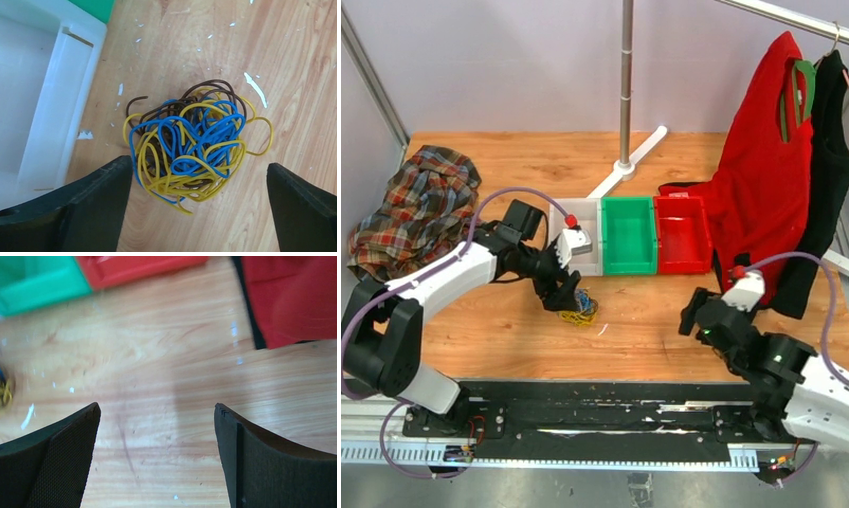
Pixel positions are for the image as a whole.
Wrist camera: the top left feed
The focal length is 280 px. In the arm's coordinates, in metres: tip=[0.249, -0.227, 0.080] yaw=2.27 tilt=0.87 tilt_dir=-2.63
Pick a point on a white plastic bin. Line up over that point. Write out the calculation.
White plastic bin: at (69, 102)
Spot straight below the gripper: (191, 160)
Gap right in the picture: about -0.072 m
Gap up in the picture: about 0.033 m
Picture right, in the arm's axes = (cos(yaw), sin(yaw)) = (cos(2.27), sin(2.27)) = (-0.644, 0.765)
Picture up, in the arm's axes = (-sin(yaw), cos(yaw)) = (-0.765, -0.644)
Move = gap right * picture right + gap up * picture up = -0.072 * (-0.644, 0.765) + 0.033 * (-0.765, -0.644) = (0.021, -0.076) m
Goal = tip + move = (0.249, -0.227) + (0.021, -0.076) = (0.270, -0.303) m
Length of the move = sqrt(0.021^2 + (-0.076)^2) = 0.079 m
Lined up before the move (within 0.02 m)? 0.079 >= 0.02, so no
